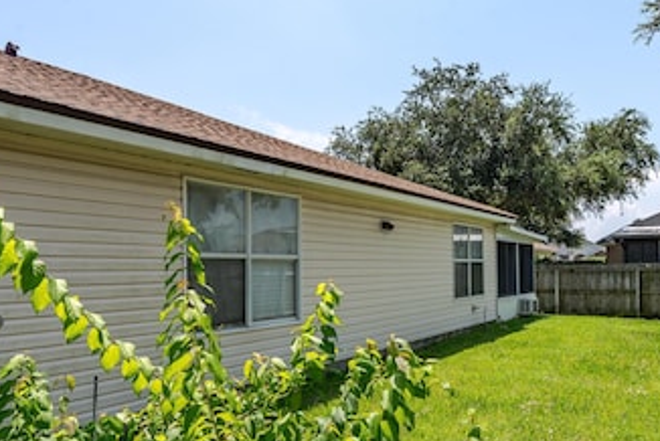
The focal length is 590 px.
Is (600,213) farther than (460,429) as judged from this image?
Yes

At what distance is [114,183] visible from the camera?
17.9ft

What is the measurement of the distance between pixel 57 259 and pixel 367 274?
17.5 ft

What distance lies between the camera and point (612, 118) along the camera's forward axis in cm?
3225

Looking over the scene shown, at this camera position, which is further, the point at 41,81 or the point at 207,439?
the point at 41,81

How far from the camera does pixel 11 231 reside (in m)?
1.53

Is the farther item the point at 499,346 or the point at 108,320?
the point at 499,346

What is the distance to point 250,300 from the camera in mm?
6664

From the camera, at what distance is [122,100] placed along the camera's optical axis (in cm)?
691

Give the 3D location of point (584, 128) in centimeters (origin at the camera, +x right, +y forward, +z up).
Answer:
(1335, 3111, 477)

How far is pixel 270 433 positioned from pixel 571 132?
998 inches

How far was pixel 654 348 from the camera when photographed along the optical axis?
33.1ft

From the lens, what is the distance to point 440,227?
12.2 meters

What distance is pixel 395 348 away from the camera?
1.86 meters

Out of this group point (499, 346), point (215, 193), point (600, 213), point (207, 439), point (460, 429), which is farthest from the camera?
point (600, 213)

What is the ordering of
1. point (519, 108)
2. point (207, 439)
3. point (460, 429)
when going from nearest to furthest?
point (207, 439) < point (460, 429) < point (519, 108)

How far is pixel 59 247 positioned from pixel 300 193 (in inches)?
132

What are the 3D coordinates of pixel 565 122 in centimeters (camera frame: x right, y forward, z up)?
(936, 2352, 384)

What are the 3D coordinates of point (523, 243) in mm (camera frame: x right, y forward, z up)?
(5819, 17576, -732)

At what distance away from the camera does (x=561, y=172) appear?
23740mm

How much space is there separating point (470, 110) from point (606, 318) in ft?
33.6

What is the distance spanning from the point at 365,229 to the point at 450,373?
2.65 meters

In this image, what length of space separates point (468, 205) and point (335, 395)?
671 cm
